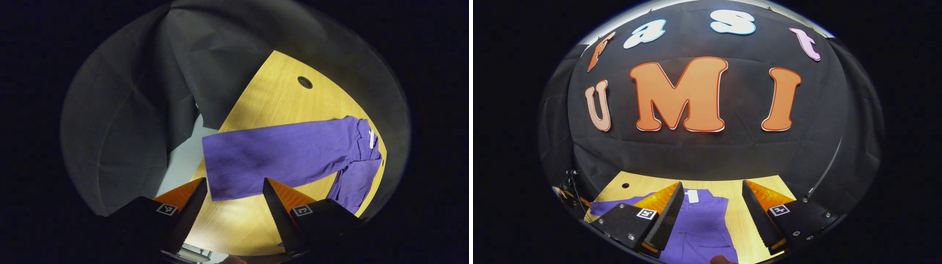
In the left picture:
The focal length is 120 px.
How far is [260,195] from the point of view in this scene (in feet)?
0.569

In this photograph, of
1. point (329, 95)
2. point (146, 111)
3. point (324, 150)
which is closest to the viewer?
point (324, 150)

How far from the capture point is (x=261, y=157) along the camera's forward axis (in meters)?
0.191

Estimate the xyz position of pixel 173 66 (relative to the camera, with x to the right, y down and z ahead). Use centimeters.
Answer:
(-27.0, -34.8, 38.6)

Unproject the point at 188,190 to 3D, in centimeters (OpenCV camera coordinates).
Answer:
(-4.7, 6.5, 10.1)

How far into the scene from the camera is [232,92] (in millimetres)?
558

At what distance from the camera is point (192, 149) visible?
823 mm

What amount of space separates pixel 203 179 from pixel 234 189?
6.6 cm

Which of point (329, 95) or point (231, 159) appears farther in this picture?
point (329, 95)

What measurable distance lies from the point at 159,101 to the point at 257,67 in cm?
46.8

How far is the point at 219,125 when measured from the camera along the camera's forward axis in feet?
2.808

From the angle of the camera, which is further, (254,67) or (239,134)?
(254,67)

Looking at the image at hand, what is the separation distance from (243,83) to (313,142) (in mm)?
441

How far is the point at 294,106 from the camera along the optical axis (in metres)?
0.227

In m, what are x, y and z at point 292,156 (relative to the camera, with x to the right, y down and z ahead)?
(0.110, 0.045, 0.197)

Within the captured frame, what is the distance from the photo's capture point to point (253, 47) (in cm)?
33.0

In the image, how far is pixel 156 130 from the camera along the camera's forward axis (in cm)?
48.8

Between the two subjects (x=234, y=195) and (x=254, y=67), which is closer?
(x=234, y=195)

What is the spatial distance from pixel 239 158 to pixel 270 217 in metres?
0.146

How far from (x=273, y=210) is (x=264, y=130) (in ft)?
0.484

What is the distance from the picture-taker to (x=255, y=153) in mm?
191

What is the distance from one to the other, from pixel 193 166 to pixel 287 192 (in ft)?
2.615

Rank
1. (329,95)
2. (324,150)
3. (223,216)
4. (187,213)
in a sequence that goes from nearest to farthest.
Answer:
(187,213)
(223,216)
(324,150)
(329,95)
